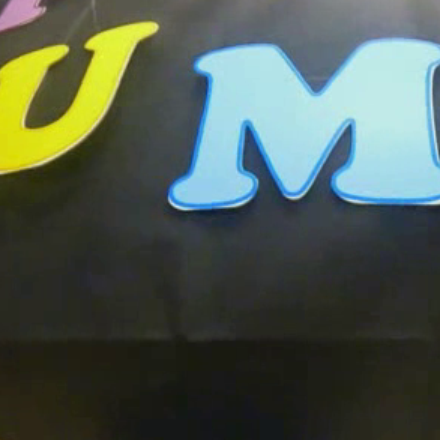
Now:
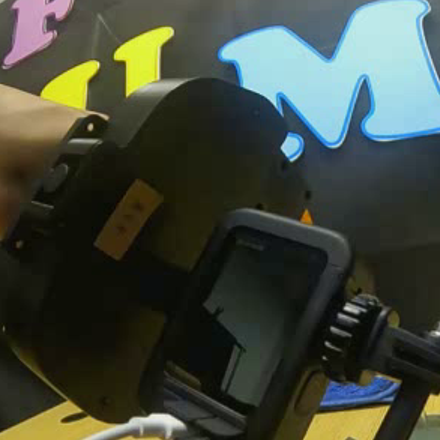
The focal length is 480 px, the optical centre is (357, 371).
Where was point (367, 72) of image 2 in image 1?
[354, 117]
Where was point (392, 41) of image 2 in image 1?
[394, 87]
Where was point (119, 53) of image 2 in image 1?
[92, 41]
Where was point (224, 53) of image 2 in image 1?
[201, 63]
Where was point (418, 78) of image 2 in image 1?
[412, 135]
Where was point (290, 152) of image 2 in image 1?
[239, 194]
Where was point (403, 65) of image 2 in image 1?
[399, 117]
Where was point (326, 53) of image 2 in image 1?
[315, 85]
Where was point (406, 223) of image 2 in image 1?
[355, 306]
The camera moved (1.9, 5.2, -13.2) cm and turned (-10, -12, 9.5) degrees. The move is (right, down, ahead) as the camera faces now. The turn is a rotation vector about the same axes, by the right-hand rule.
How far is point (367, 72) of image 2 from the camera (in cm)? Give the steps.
In image 1: (354, 117)
Lens distortion: too large to triangulate
Depth by eye ~ 59.4 cm
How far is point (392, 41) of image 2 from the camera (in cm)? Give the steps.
In image 1: (394, 87)
Lens distortion: too large to triangulate
Depth by eye ~ 57.4 cm
